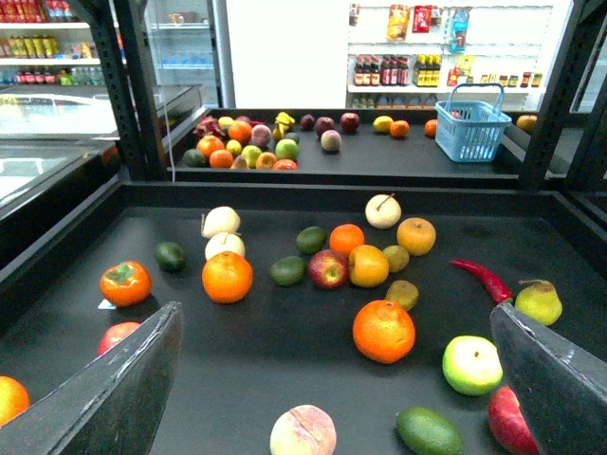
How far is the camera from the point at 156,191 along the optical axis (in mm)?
1030

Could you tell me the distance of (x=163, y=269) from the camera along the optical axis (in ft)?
2.682

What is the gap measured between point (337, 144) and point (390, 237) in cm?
59.6

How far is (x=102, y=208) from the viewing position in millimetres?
946

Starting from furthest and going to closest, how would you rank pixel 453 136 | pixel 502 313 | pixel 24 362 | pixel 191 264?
pixel 453 136 > pixel 191 264 > pixel 24 362 > pixel 502 313

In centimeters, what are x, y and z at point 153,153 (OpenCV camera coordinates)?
(-41.2, -21.7, 103.2)

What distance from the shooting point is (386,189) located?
3.305 ft

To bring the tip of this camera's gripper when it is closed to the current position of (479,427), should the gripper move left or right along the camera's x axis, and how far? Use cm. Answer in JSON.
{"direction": "right", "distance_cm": 23.0}

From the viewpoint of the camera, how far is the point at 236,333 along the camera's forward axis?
663mm

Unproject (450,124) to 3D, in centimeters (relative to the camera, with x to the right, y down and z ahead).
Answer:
(52.7, -38.7, 135.3)

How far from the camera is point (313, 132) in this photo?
64.29 inches

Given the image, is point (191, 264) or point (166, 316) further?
point (191, 264)

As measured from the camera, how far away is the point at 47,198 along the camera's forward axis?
887 mm

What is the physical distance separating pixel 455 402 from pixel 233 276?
41.3 cm

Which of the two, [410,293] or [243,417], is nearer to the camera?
[243,417]

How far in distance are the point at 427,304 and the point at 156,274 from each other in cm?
56.0

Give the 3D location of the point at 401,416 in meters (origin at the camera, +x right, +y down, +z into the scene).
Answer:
(0.129, 0.243, 0.494)

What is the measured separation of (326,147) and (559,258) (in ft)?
2.781

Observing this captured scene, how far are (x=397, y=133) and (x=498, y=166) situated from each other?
421 millimetres

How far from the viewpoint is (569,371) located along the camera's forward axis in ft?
0.240

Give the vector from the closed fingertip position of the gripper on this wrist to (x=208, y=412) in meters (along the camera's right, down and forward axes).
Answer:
(-0.144, 0.236, 0.436)

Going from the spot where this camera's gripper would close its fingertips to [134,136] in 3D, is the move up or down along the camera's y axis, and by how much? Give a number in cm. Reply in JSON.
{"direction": "up", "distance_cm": 27.1}

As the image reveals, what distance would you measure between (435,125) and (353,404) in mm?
1329

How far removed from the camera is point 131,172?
1.033 m

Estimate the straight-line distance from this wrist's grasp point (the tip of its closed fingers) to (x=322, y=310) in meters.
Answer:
0.617

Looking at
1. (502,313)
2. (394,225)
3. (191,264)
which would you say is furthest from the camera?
(394,225)

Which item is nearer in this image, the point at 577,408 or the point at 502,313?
the point at 577,408
